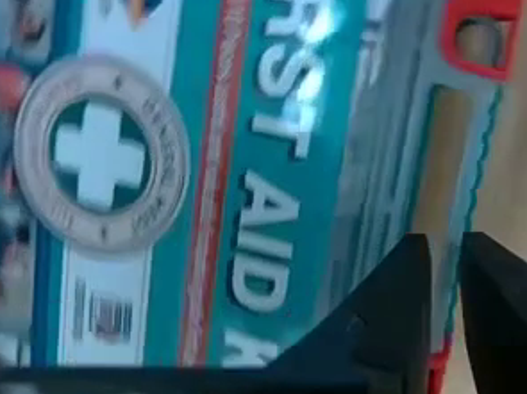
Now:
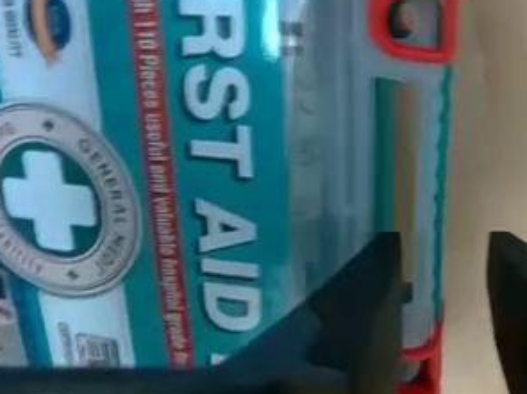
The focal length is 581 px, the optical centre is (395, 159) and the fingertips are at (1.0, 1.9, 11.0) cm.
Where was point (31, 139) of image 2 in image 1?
[97, 95]
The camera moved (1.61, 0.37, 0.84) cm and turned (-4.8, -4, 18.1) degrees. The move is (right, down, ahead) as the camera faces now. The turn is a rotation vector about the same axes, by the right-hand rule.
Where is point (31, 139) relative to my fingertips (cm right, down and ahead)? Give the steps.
In image 1: (97, 95)
Lens distortion: small
Corrected for the turn = (97, 95) rotated by (4.8, 4, -18.1) degrees = (132, 136)
Disparity in x = 132 − 31 = 101 px
Pixels from centre = 132 − 395 = -263 px
Depth = (focal length × move right − pixels from centre × move ahead) ÷ disparity = (581 × 1.61 − (-263) × 0.84) ÷ 101 = (935.41 − (-220.92)) ÷ 101 = 1156.33 ÷ 101 = 11.4 cm
Right of the camera = (x − centre x) × depth ÷ focal length = (31 − 395) × 11.4 ÷ 581 = -7.1 cm
Down from the camera = (y − centre y) × depth ÷ focal length = (139 − 159) × 11.4 ÷ 581 = -0.4 cm
From the fingertips = (right, down, depth) − fingertips = (-7.1, -0.4, 11.4) − (1.0, 1.9, 11.0) = (-8.1, -2.3, 0.4) cm
Is that point where the fingertips would close? no
